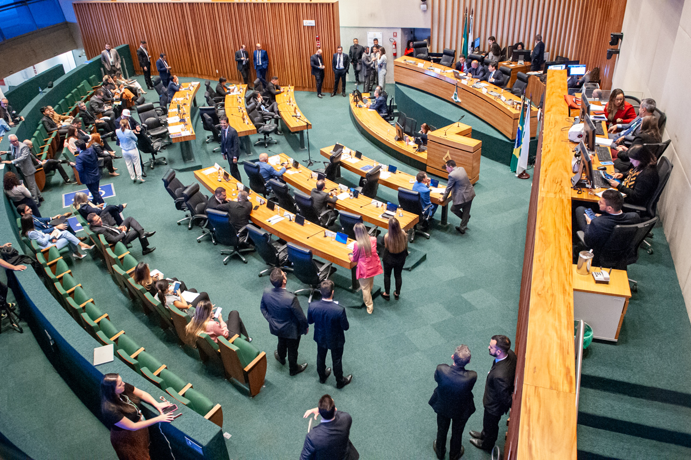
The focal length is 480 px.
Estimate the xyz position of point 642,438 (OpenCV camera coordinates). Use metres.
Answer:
(2.45, 1.72, 3.96)

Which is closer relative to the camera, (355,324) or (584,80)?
(355,324)

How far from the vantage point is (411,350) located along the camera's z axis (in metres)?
5.71

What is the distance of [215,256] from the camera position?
7.71 m

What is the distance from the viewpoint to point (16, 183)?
7773mm

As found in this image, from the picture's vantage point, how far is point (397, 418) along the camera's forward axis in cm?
489

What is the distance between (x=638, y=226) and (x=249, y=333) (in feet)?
14.8

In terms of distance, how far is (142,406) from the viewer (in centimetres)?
404

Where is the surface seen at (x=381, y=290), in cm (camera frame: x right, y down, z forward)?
(51, 85, 678)

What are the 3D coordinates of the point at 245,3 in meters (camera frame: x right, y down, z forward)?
(-3.26, -7.37, 15.61)

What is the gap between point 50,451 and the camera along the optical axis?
14.8 ft

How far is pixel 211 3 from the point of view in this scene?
16109mm

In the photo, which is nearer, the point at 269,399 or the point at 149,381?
the point at 149,381

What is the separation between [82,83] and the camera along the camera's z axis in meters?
14.5

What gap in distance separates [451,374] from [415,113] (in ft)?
32.3

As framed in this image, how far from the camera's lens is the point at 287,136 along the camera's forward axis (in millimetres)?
12289

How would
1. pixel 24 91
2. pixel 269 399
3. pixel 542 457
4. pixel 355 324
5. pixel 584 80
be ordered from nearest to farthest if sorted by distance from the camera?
pixel 542 457 < pixel 269 399 < pixel 355 324 < pixel 584 80 < pixel 24 91

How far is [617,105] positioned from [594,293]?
3963mm

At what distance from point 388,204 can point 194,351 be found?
11.8 ft

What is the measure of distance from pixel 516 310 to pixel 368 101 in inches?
325

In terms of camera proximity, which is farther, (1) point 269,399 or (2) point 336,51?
(2) point 336,51

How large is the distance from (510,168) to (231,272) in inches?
253

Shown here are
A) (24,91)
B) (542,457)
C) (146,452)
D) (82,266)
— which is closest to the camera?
(542,457)
